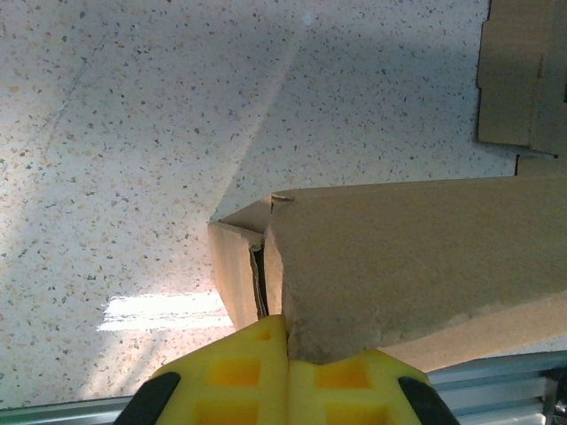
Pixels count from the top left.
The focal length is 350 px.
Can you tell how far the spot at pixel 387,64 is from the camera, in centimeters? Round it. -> Approx. 28 centimeters.
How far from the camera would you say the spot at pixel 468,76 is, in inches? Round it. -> Approx. 12 inches.
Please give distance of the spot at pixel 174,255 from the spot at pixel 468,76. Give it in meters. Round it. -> Approx. 0.29 meters.
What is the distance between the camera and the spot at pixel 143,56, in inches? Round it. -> Approx. 9 inches.
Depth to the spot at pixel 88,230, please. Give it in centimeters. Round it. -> Approx. 23 centimeters.
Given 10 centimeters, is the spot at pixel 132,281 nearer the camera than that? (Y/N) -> N.
